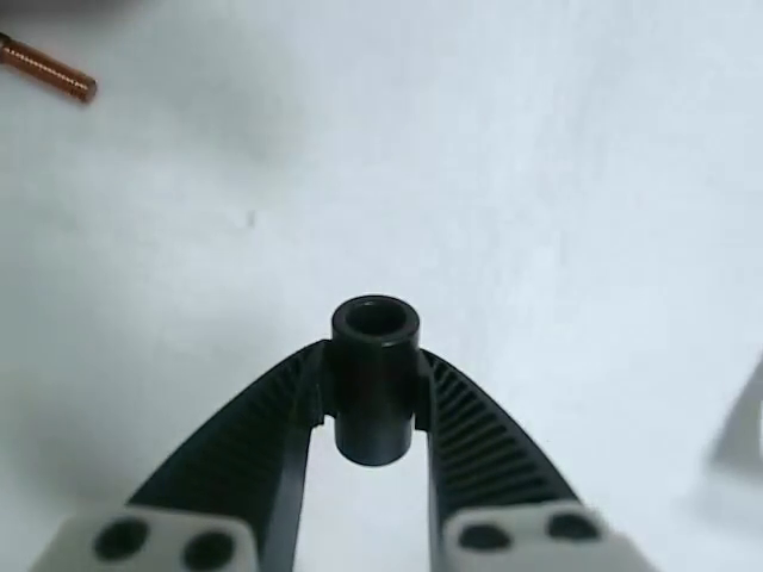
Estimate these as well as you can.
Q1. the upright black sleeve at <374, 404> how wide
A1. The upright black sleeve at <374, 404>: about 2.2 centimeters.

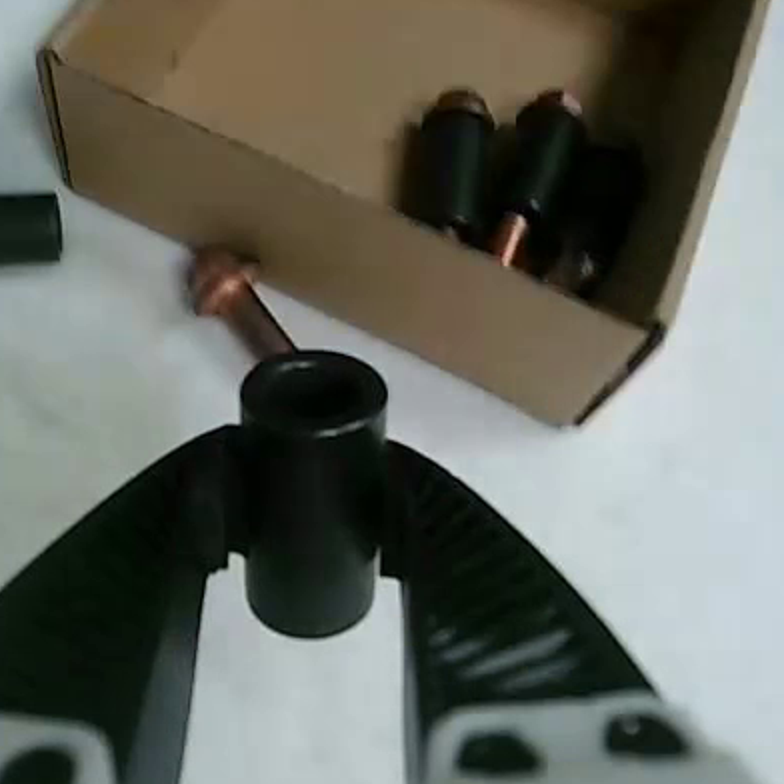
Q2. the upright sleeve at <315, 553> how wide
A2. The upright sleeve at <315, 553>: about 2.0 centimeters.

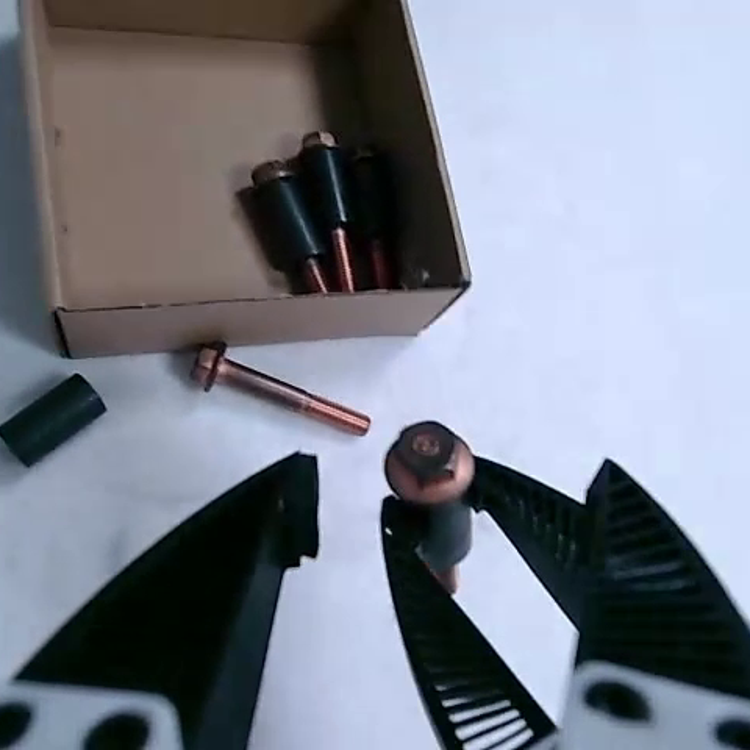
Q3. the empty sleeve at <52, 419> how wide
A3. The empty sleeve at <52, 419>: about 1.9 centimeters.

